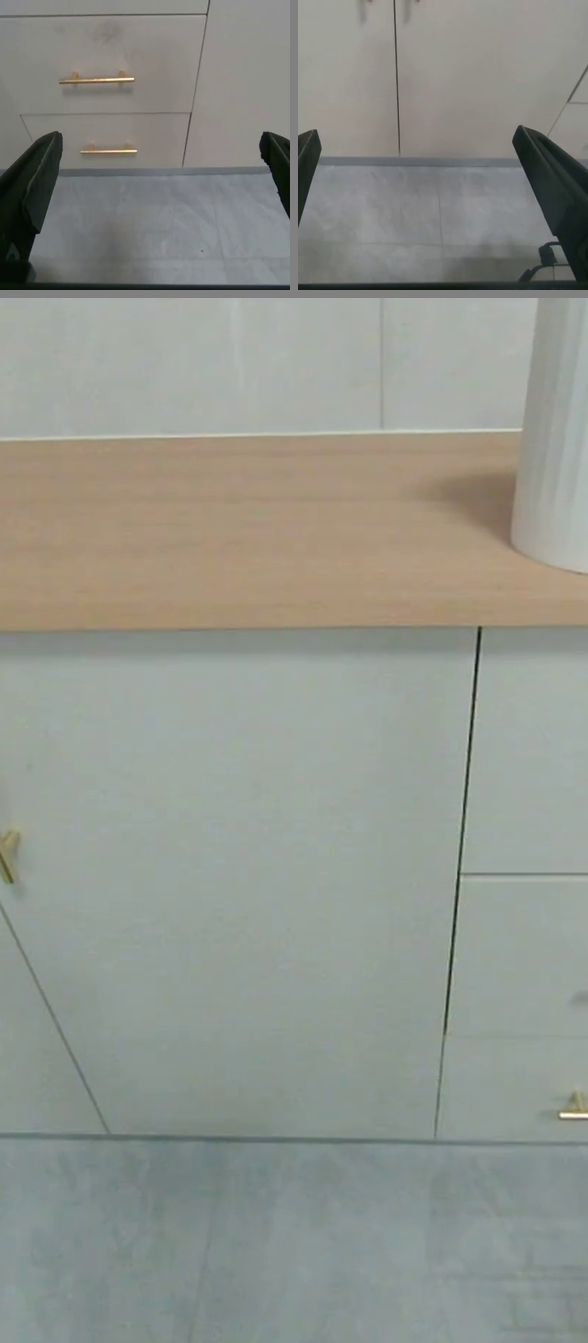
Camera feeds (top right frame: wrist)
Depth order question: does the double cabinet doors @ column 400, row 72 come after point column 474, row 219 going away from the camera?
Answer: no
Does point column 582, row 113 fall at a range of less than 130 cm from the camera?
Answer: yes
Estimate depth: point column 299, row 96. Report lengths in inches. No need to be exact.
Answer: 22 in
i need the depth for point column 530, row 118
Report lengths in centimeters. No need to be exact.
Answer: 70 cm
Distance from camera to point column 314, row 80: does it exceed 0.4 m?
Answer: yes
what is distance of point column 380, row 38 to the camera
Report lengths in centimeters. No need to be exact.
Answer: 49 cm
